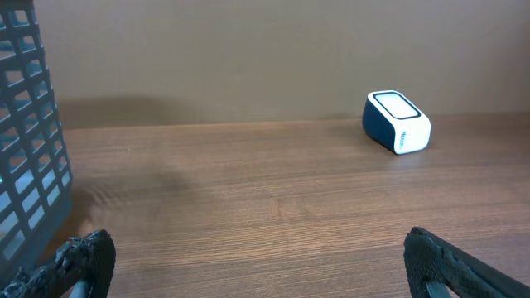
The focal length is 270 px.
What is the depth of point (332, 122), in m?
0.626
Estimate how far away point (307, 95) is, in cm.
63.1
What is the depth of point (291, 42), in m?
0.567
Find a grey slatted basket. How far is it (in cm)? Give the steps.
Pixel: (36, 173)
Opposite edges: (36, 19), (36, 261)
Apparent span = 261 - 19 = 242 px
True span ≈ 25.8 cm
Depth = focal length · true span / apparent span = 270 · 25.8 / 242 = 28.8 cm
